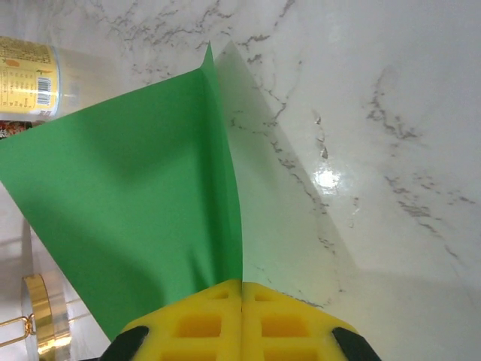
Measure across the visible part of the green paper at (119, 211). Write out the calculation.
Physical span ≈ 6.5 cm
Opposite edges: (45, 245), (231, 161)
Apparent span = √((231 − 45)² + (245 − 161)²) = 204 px
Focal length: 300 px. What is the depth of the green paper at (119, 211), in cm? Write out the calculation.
Depth = focal length × physical span / apparent span = 300 × 6.5 / 204 = 9.6 cm
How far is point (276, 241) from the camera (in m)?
0.106
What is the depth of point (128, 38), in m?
0.180
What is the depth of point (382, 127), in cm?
7.7
